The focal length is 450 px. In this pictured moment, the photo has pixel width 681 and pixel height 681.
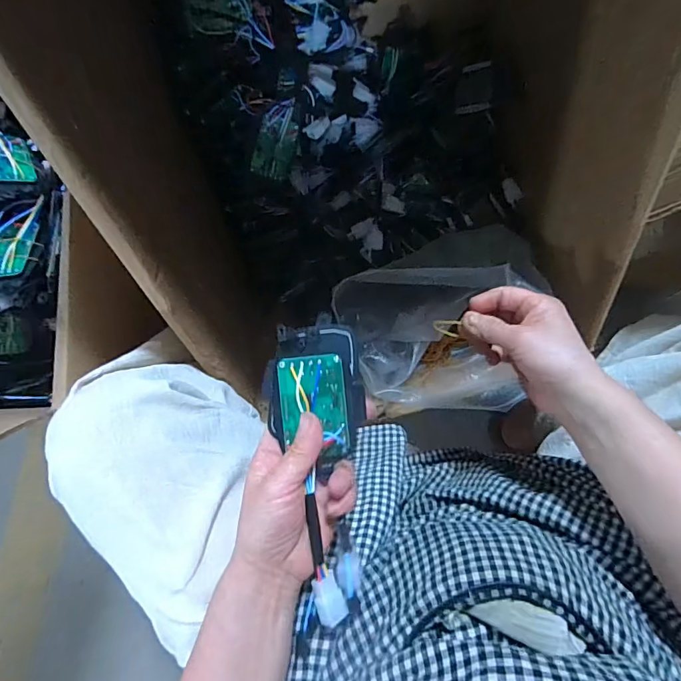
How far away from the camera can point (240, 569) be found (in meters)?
0.307

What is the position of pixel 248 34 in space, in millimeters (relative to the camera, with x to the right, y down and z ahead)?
(-107, -356, 522)

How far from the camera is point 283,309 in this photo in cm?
70.0

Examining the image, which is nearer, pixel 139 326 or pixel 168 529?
pixel 168 529

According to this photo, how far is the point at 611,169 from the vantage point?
1.329ft

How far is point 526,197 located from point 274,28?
1.227ft

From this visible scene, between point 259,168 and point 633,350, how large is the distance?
0.496 m

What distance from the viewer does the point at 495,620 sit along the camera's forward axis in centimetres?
29.2

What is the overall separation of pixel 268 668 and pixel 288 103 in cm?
56.6

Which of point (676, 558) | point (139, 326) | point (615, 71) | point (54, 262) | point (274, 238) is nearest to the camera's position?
point (676, 558)

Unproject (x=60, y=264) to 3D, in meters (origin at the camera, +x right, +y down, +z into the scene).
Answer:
(-0.280, -0.076, 0.449)

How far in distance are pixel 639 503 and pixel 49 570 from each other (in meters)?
1.044

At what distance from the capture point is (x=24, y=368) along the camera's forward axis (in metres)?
0.551

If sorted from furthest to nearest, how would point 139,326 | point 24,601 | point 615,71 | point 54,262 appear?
point 24,601
point 139,326
point 54,262
point 615,71

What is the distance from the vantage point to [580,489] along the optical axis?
0.407m

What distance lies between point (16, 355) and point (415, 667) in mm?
548

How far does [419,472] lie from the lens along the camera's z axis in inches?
19.64

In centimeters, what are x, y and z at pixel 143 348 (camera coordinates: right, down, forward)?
(-20.0, 0.8, 45.7)

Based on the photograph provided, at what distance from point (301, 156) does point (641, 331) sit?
0.516 metres

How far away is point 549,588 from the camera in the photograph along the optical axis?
29.5 centimetres

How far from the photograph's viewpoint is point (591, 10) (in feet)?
1.287

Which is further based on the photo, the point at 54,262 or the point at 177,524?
the point at 54,262

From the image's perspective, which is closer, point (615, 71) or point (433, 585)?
point (433, 585)
